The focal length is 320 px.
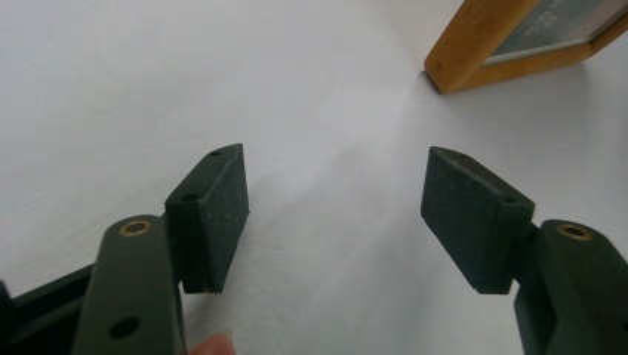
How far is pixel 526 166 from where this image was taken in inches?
6.09

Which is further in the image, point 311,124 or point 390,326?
point 311,124

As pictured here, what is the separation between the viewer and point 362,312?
0.107 metres

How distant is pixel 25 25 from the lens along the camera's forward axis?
5.07 inches

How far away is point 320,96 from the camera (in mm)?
147

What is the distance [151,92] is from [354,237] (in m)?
0.098

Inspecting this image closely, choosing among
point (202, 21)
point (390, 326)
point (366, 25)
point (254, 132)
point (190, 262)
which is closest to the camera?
point (190, 262)

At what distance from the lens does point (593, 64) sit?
20.3 centimetres

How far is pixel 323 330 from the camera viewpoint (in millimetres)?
102

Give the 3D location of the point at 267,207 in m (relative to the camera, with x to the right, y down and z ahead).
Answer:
(-0.016, 0.011, 0.117)

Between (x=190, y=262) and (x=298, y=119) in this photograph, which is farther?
(x=298, y=119)

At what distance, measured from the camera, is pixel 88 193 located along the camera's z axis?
10.5cm

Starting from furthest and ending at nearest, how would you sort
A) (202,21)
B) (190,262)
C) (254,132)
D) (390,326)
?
1. (202,21)
2. (254,132)
3. (390,326)
4. (190,262)

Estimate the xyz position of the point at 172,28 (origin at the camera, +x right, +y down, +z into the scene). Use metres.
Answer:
(-0.064, -0.068, 0.146)

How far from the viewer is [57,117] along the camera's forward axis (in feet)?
0.375

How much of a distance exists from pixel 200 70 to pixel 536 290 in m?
0.138

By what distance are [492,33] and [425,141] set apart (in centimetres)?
5.1

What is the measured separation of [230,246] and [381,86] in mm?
113

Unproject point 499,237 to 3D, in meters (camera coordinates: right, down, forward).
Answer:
(0.043, 0.014, 0.072)

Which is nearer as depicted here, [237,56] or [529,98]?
[237,56]

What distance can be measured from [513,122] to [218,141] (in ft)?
0.487

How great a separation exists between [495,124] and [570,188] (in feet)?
0.152

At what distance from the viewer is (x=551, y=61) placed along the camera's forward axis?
0.606 ft
